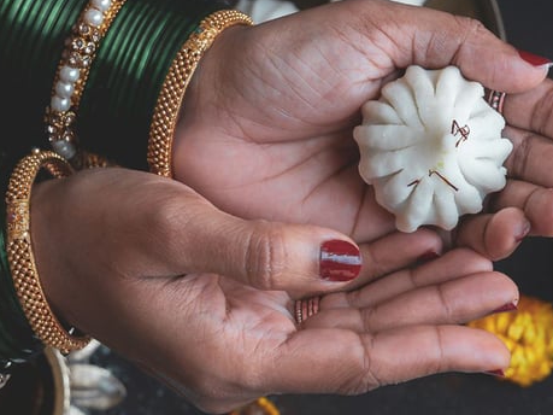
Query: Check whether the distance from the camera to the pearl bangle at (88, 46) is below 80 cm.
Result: yep
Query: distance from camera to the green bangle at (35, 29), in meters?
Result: 0.445 m
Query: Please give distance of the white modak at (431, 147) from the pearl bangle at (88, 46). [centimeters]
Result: 11.3 cm
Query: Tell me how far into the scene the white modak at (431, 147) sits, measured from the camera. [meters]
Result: 0.437 m
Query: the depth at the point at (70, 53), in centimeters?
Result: 44.3 cm
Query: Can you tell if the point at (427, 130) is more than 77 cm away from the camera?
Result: nope
